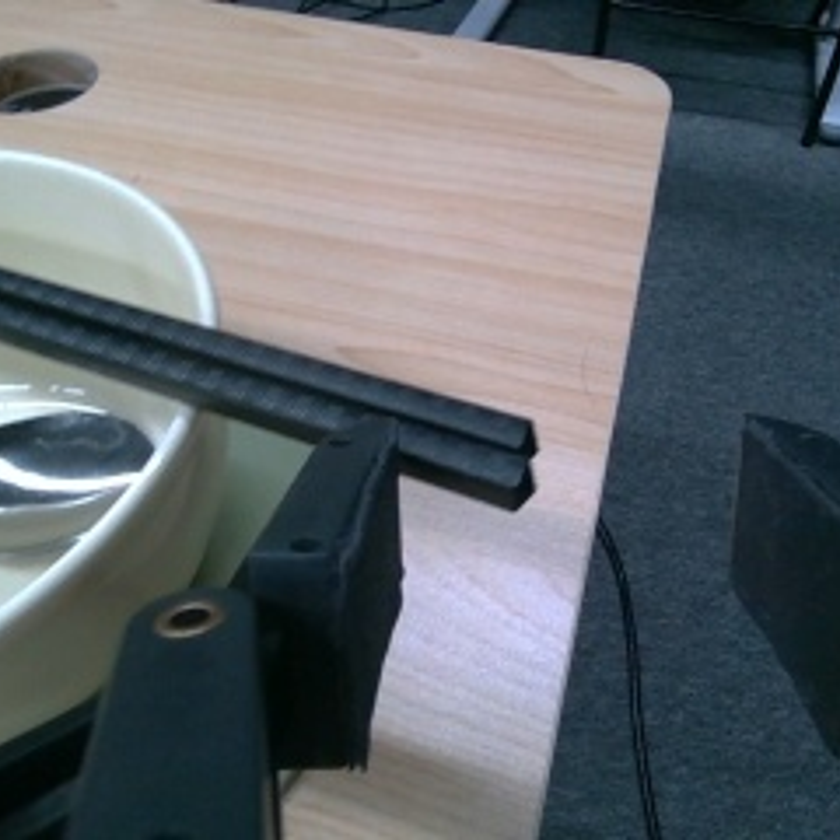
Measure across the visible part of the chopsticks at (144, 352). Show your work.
Physical size: about 1.1 cm
Edges: (135, 382), (156, 316)
Apparent size = sqrt((156 - 135)^2 + (382 - 316)^2) = 69 px
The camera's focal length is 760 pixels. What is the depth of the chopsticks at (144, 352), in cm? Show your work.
Distance from the camera = focal length * physical size / apparent size = 760 * 1.1 / 69 = 12.1 cm
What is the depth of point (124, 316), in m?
0.123
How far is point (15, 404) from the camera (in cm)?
17.3
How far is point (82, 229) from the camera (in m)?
0.155
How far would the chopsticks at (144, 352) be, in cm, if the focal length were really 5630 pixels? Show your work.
Distance from the camera = focal length * physical size / apparent size = 5630 * 1.1 / 69 = 89.8 cm
